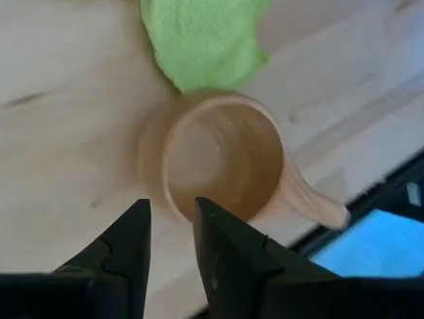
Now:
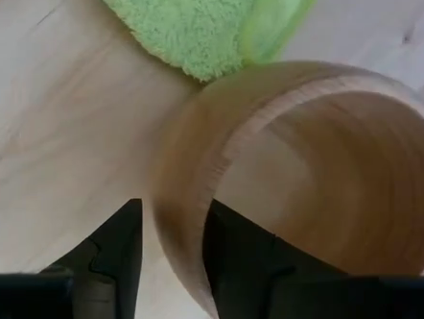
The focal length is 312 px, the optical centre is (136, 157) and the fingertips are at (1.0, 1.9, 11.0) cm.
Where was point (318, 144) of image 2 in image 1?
[229, 139]
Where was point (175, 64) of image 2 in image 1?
[169, 78]
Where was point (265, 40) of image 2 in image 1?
[220, 83]
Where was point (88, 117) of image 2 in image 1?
[110, 89]
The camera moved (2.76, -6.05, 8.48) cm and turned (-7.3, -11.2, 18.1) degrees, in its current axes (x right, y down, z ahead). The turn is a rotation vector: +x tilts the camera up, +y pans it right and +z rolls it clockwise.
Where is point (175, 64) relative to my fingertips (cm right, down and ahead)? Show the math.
Match in image 1: (169, 78)
Lens distortion: small
Corrected for the turn = (169, 78) rotated by (7.3, 11.2, -18.1) degrees = (199, 14)
Parallax in y = 14 − 64 = -50 px
Pixels from centre = 14 − 157 = -143 px
Depth = (focal length × move down − pixels from centre × move ahead) ÷ parallax = (312 × (-6.05) − (-143) × 8.48) ÷ (-50) = (-1887.6 − (-1212.64)) ÷ (-50) = -674.96 ÷ (-50) = 13.5 cm
Right of the camera = (x − centre x) × depth ÷ focal length = (175 − 136) × 13.5 ÷ 312 = 1.7 cm
Down from the camera = (y − centre y) × depth ÷ focal length = (64 − 157) × 13.5 ÷ 312 = -4.0 cm
From the fingertips = (right, down, depth) − fingertips = (1.7, -4.0, 13.5) − (1.0, 1.9, 11.0) = (0.7, -5.9, 2.5) cm
Between the fingers? no
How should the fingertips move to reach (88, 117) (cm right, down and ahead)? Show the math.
Match in image 1: (110, 89)
Lens distortion: small
Corrected for the turn = (110, 89) rotated by (7.3, 11.2, -18.1) degrees = (143, 49)
Parallax in y = 49 − 117 = -68 px
Pixels from centre = 49 − 157 = -108 px
Depth = (focal length × move down − pixels from centre × move ahead) ÷ parallax = (312 × (-6.05) − (-108) × 8.48) ÷ (-68) = (-1887.6 − (-915.84)) ÷ (-68) = -971.76 ÷ (-68) = 14.3 cm
Right of the camera = (x − centre x) × depth ÷ focal length = (88 − 136) × 14.3 ÷ 312 = -2.2 cm
Down from the camera = (y − centre y) × depth ÷ focal length = (117 − 157) × 14.3 ÷ 312 = -1.8 cm
From the fingertips = (right, down, depth) − fingertips = (-2.2, -1.8, 14.3) − (1.0, 1.9, 11.0) = (-3.2, -3.7, 3.3) cm
Between the fingers? no
